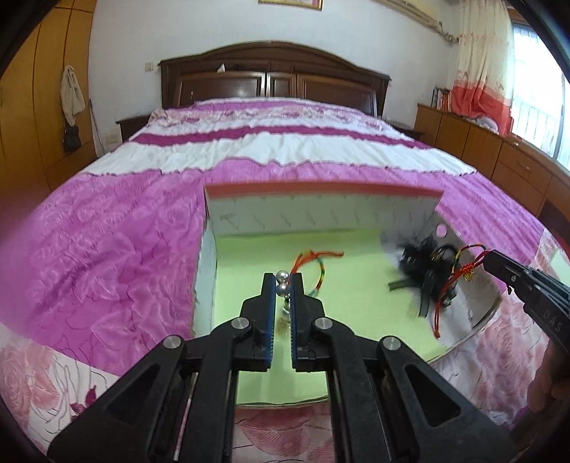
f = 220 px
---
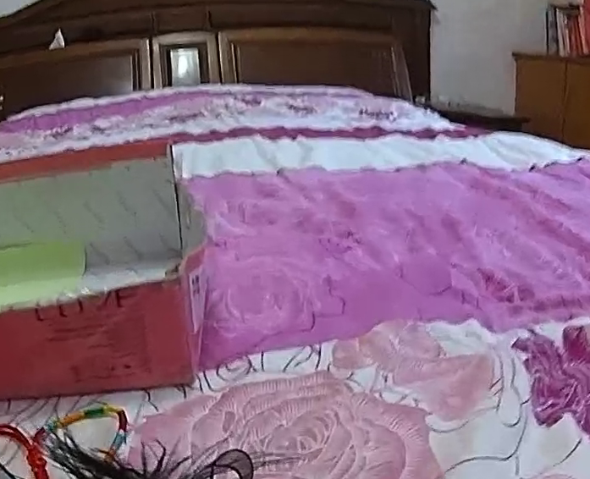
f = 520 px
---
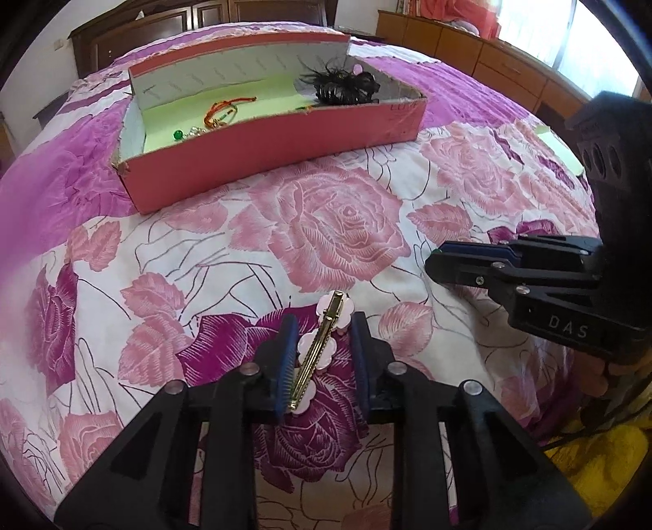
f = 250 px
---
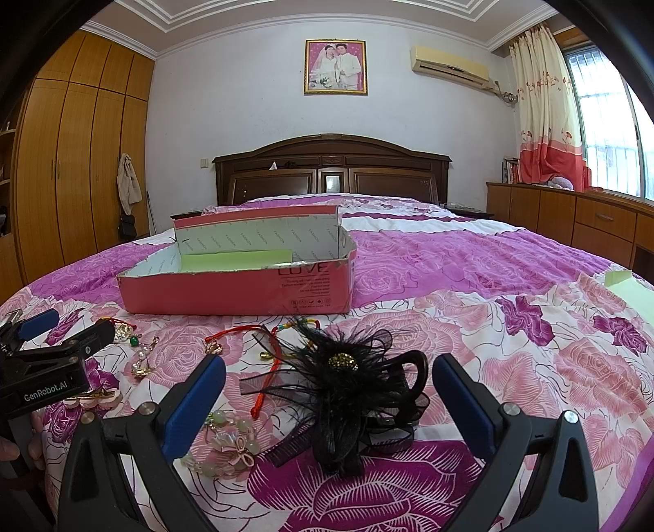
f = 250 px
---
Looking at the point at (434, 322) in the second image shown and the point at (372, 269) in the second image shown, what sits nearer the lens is the point at (434, 322) in the second image shown.
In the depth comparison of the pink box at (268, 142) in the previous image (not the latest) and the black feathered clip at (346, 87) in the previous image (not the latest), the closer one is the pink box.
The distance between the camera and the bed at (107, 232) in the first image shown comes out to 21.6 centimetres.
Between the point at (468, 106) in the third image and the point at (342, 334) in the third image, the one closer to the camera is the point at (342, 334) in the third image.
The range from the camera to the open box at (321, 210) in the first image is 21.6 centimetres.
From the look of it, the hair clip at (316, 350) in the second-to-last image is 10.7 centimetres from the camera.
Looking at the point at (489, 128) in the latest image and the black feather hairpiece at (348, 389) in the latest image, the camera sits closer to the black feather hairpiece at (348, 389) in the latest image.
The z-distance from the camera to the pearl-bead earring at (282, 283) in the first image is 11.5 centimetres.
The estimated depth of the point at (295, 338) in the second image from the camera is 25.4 centimetres.
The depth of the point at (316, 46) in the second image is 197.4 centimetres.
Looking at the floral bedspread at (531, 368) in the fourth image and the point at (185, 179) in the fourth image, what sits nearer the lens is the floral bedspread at (531, 368) in the fourth image.
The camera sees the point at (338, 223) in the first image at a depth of 23.3 centimetres.
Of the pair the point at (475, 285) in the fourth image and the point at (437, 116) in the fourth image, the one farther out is the point at (437, 116) in the fourth image.
